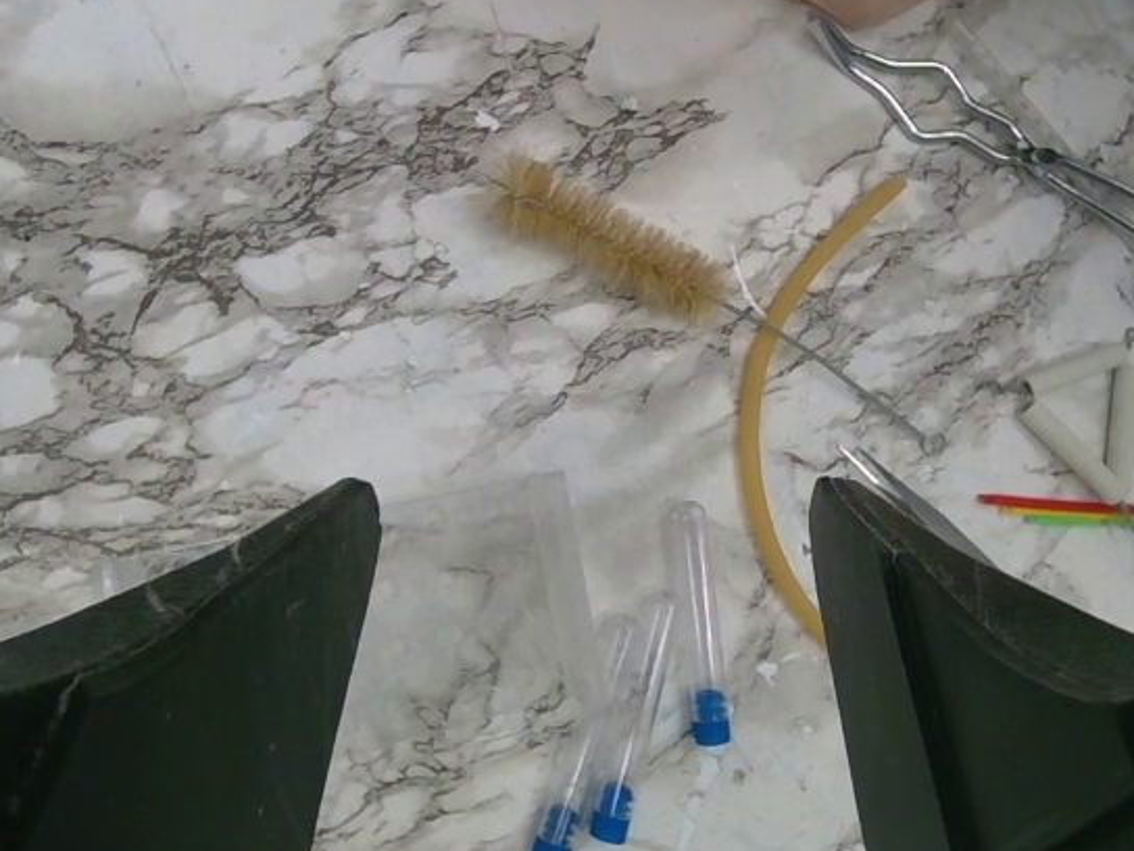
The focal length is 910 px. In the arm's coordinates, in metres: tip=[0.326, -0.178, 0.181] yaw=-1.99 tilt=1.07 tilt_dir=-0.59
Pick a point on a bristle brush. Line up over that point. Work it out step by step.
Bristle brush: pixel (551, 209)
Spot straight below the gripper: (470, 522)
Gap right in the image ≈ 0.019 m
Gap up in the image ≈ 0.102 m
Image right, in the arm's axes = (cos(yaw), sin(yaw)) = (cos(-1.99), sin(-1.99)) = (-0.407, -0.913)
Image up, in the arm's axes = (-sin(yaw), cos(yaw)) = (0.913, -0.407)
Move = gap right · image right + gap up · image up = 0.019 · (-0.407, -0.913) + 0.102 · (0.913, -0.407) = (0.085, -0.059) m
Goal = tip + move = (0.326, -0.178) + (0.085, -0.059) = (0.411, -0.237) m
Distance to move = √(0.085² + (-0.059)²) = 0.103 m
Lined up to begin with (within 0.02 m)? 0.103 ≥ 0.02, so no
